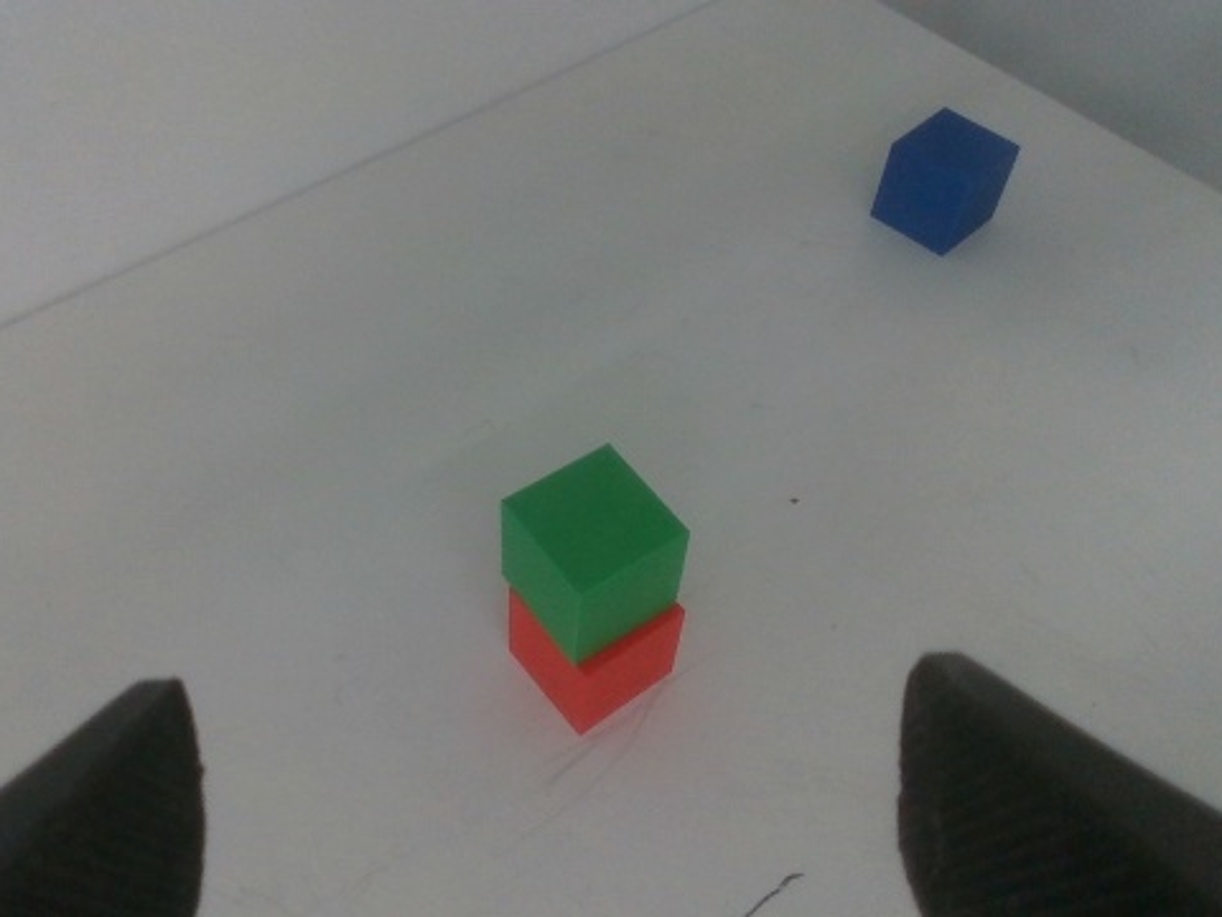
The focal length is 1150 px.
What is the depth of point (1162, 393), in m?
0.58
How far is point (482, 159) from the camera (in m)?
0.72
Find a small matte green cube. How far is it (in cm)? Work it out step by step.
Location: (591, 536)
Edge pixels: (544, 476), (642, 622)
Apparent size = √((642 − 544)² + (622 − 476)²) = 176 px
Actual size ≈ 6.7 cm
Distance = focal length × actual size ÷ apparent size = 1150 × 6.7 ÷ 176 = 43.8 cm
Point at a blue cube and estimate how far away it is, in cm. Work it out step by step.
Location: (948, 164)
Edge pixels: (888, 154), (993, 206)
Apparent size = √((993 − 888)² + (206 − 154)²) = 117 px
Actual size ≈ 6.6 cm
Distance = focal length × actual size ÷ apparent size = 1150 × 6.6 ÷ 117 = 64.9 cm
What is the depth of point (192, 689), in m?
0.50
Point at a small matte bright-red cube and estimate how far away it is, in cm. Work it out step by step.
Location: (591, 686)
Edge pixels: (517, 658), (669, 672)
Apparent size = √((669 − 517)² + (672 − 658)²) = 153 px
Actual size ≈ 6.4 cm
Distance = focal length × actual size ÷ apparent size = 1150 × 6.4 ÷ 153 = 48.1 cm
